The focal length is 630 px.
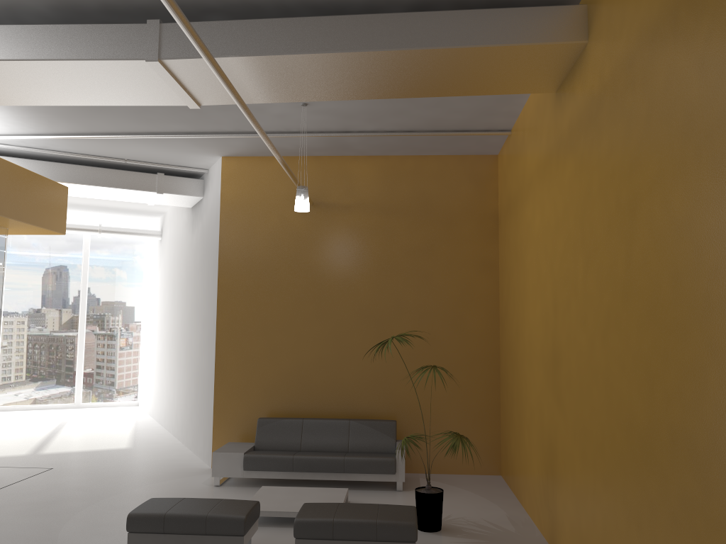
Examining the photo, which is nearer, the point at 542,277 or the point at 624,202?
the point at 624,202

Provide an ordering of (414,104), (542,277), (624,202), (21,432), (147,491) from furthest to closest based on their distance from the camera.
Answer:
(21,432), (147,491), (414,104), (542,277), (624,202)

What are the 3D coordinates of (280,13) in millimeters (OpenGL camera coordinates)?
(-670, 2096, -5100)

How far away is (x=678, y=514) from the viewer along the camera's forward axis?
3097 millimetres

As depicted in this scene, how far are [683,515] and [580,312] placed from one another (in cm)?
199

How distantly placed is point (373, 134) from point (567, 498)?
4.87 meters

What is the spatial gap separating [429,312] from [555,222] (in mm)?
3504

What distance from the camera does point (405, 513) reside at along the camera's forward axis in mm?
5306

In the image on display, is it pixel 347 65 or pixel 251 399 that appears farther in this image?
pixel 251 399

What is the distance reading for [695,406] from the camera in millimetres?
2930

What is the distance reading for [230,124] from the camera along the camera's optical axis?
25.7 feet

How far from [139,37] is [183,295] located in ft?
23.1

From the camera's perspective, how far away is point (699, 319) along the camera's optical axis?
2.89m

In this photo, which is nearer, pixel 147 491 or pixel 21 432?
pixel 147 491

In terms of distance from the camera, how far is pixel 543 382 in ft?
19.9

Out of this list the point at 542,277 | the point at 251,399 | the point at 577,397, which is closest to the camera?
the point at 577,397

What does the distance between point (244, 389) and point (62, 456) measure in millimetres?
3167

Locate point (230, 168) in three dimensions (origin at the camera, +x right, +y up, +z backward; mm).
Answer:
(-1950, 1521, -9270)

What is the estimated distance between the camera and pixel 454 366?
28.9 ft

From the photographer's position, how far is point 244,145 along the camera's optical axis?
28.6ft

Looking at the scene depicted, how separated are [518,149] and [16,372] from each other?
13113 millimetres

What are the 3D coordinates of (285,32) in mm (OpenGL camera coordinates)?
(-594, 1835, -4808)

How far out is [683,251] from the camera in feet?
10.1
